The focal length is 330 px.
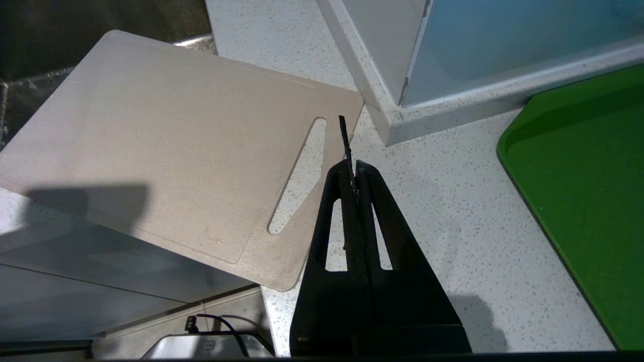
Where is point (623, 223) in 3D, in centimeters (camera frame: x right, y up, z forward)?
(30.7, -4.3, 32.4)

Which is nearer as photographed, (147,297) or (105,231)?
(105,231)

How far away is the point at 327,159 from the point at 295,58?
15.4 cm

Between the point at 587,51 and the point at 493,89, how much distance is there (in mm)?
111

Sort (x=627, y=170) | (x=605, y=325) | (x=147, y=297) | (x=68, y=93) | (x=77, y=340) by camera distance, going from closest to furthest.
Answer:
(x=605, y=325)
(x=627, y=170)
(x=68, y=93)
(x=147, y=297)
(x=77, y=340)

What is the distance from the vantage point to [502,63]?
0.316m

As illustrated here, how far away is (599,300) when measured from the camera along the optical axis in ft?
0.961

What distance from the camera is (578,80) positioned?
365mm

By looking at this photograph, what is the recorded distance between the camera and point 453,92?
0.340 m

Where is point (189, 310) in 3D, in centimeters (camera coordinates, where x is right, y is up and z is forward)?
(-45.1, -43.9, 109.1)

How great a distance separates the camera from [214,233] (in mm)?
326

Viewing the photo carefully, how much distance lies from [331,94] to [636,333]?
376 mm

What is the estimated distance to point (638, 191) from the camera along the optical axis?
33.8cm

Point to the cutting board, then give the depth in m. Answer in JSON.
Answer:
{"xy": [166, 146], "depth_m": 0.366}

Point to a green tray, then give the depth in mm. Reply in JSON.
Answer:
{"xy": [589, 201], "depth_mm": 335}

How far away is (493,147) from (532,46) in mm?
110

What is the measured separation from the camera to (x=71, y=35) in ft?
2.162

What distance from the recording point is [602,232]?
12.63 inches
